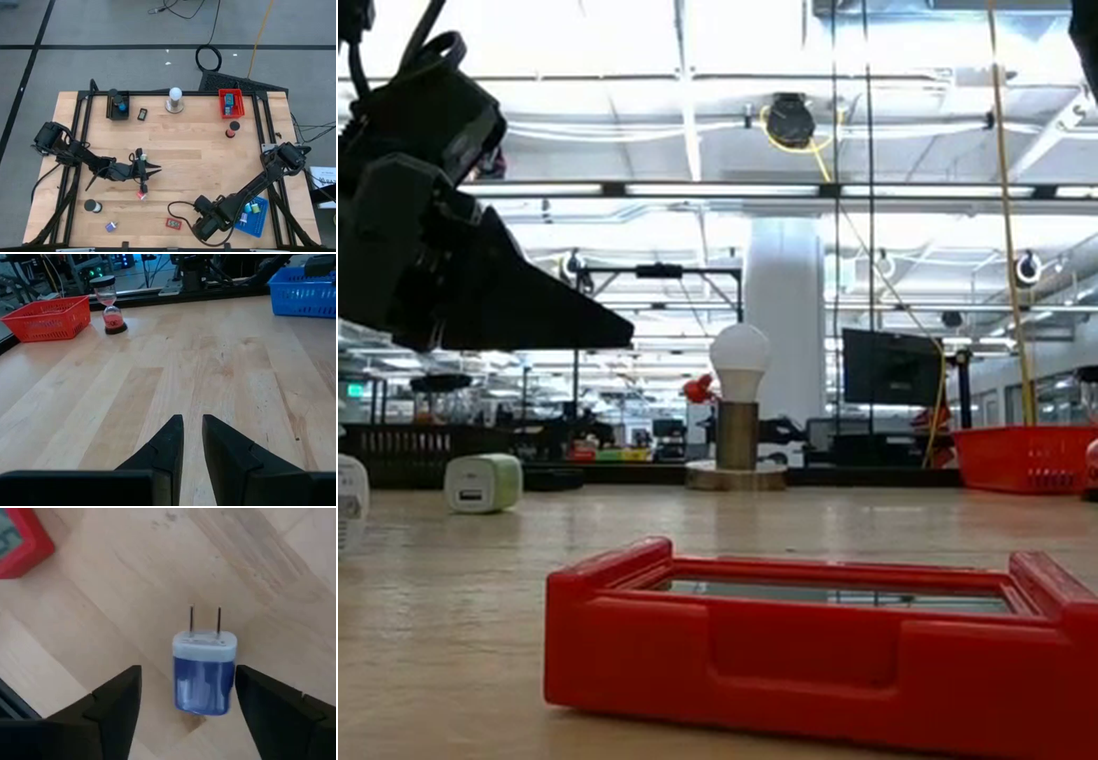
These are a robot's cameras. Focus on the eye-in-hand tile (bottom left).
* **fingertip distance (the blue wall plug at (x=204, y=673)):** 15 millimetres
